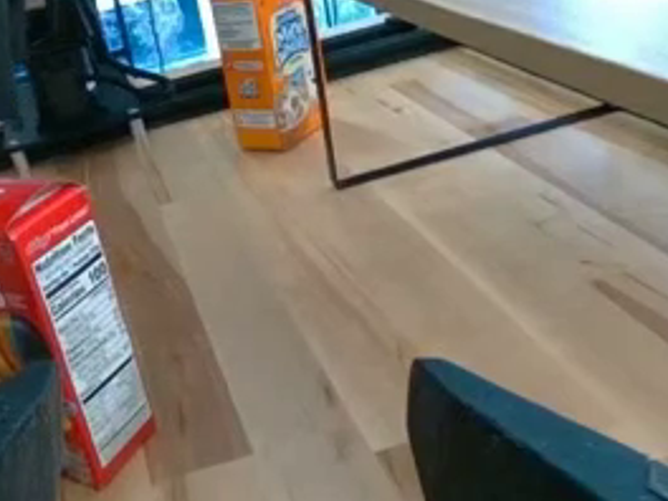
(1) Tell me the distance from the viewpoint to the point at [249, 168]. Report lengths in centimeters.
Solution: Maybe 61.1 centimeters.
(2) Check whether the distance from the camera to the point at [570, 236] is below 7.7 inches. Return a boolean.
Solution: false
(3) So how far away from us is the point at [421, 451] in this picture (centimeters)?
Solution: It's roughly 10.5 centimeters from the lens.
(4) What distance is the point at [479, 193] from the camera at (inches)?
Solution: It's roughly 20.6 inches from the lens.
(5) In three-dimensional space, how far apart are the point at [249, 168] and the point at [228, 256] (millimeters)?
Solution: They're about 134 millimeters apart.
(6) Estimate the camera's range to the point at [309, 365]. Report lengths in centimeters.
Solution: The depth is 38.9 centimeters.
